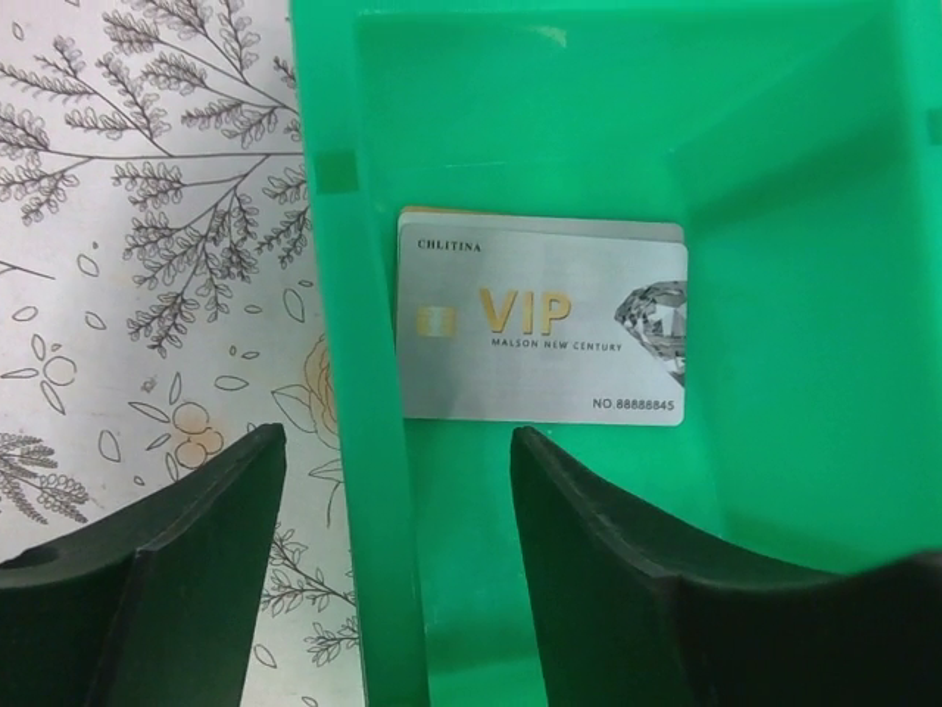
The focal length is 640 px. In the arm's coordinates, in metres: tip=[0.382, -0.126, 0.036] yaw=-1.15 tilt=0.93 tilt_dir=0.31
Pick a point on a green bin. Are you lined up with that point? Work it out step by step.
Green bin: at (745, 118)
Going straight down, the gripper lands at: (398, 439)
Error right in the image ≈ 0.085 m
Error up in the image ≈ 0.080 m
Image right, in the arm's axes = (cos(yaw), sin(yaw)) = (cos(-1.15), sin(-1.15)) = (0.408, -0.913)
Image up, in the arm's axes = (-sin(yaw), cos(yaw)) = (0.913, 0.408)
Move = error right × image right + error up × image up = 0.085 × (0.408, -0.913) + 0.080 × (0.913, 0.408) = (0.108, -0.045) m
Goal = tip + move = (0.382, -0.126) + (0.108, -0.045) = (0.490, -0.171) m
Distance to move = √(0.108² + (-0.045)²) = 0.117 m
Lined up (within 0.02 m)? 0.117 ≥ 0.02, so no
